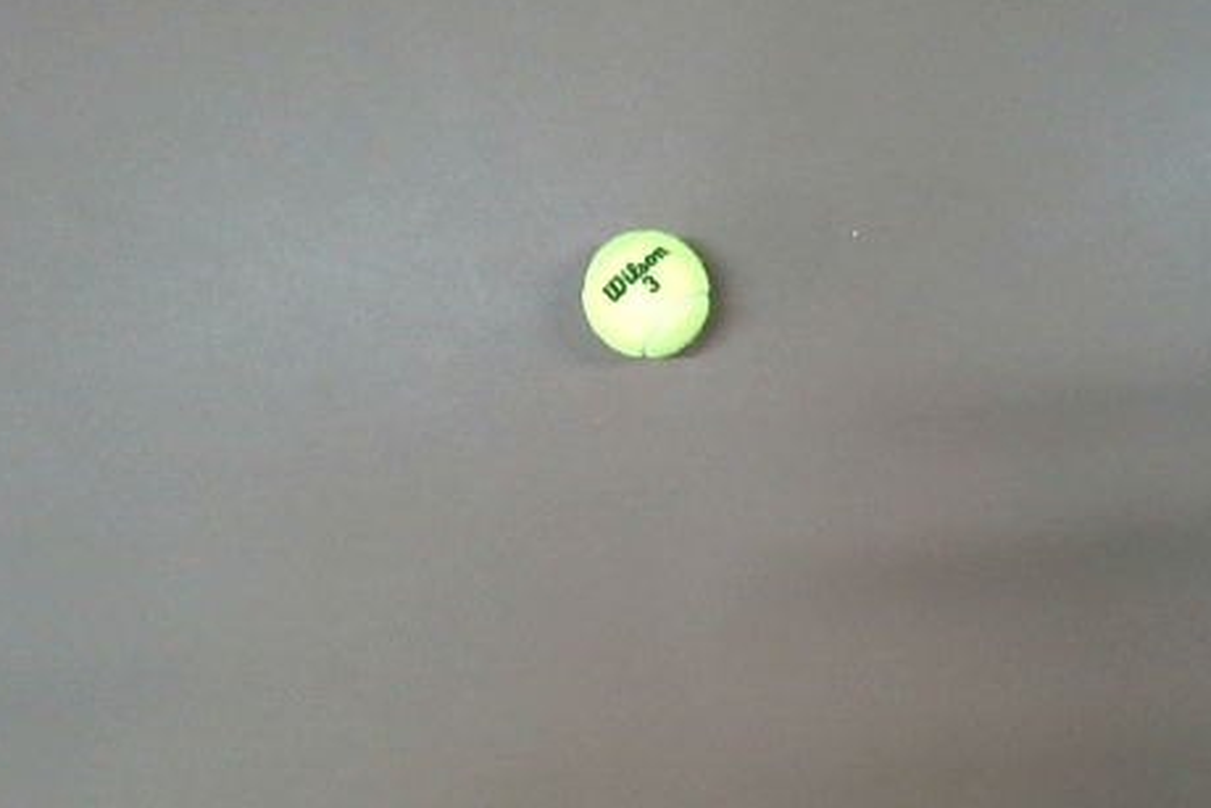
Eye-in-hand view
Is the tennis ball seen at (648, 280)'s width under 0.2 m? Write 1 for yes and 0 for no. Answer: 1
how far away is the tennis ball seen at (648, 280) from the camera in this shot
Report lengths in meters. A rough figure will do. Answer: roughly 0.53 m
